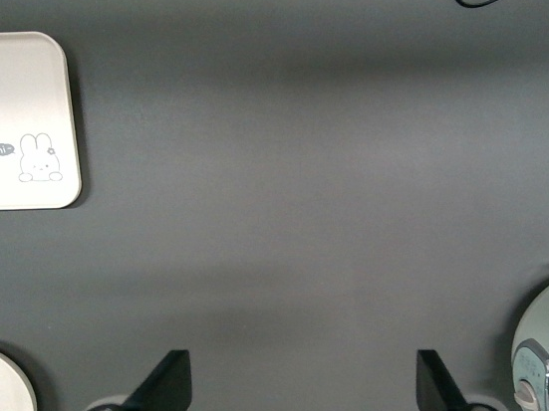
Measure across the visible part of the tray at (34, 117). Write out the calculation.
Actual size ≈ 22.6 cm
Edge pixels: (40, 33), (40, 208)
Size in pixels = 208 − 33 = 175 px
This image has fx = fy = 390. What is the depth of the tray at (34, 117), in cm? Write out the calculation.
Depth = focal length × actual size ÷ size in pixels = 390 × 22.6 ÷ 175 = 50.4 cm
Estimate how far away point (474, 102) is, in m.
0.489
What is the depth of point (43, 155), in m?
0.512
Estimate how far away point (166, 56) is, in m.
0.491
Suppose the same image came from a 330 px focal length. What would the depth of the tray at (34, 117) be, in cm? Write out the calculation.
Depth = focal length × actual size ÷ size in pixels = 330 × 22.6 ÷ 175 = 42.6 cm
